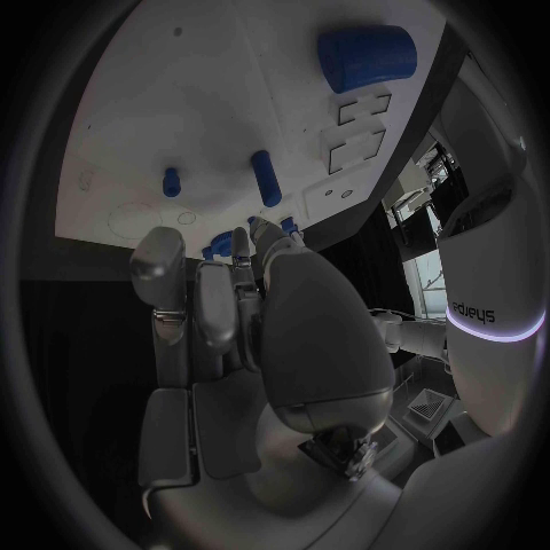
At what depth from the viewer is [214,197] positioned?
139mm

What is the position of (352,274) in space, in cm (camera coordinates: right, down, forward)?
(90.1, 0.0, 157.4)

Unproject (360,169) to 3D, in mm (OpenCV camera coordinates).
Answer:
(131, -125, 185)

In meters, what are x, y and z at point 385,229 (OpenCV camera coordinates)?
(1.196, -0.374, 1.327)

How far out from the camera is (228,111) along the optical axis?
7.2 centimetres

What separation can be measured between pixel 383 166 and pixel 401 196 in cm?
140.9

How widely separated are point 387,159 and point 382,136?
0.112m

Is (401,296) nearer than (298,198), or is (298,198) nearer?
(298,198)

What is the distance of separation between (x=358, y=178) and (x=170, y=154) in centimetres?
25.5

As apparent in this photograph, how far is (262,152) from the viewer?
0.361ft

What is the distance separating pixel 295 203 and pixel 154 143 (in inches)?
7.85

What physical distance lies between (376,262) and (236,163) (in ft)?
5.698

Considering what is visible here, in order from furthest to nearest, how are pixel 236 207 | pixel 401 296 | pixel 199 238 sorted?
pixel 401 296 > pixel 199 238 > pixel 236 207

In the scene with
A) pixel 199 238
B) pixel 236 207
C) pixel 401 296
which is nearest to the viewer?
pixel 236 207

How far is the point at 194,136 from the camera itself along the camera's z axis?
7.7 cm

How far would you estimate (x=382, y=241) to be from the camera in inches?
53.50

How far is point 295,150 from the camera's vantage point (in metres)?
0.137

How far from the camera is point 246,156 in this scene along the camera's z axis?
4.32 inches

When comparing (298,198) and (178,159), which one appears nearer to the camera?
(178,159)

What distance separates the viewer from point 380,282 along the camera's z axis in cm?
140.0

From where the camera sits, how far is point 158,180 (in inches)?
3.55

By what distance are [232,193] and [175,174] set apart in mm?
61

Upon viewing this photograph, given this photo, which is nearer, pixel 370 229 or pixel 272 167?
pixel 272 167
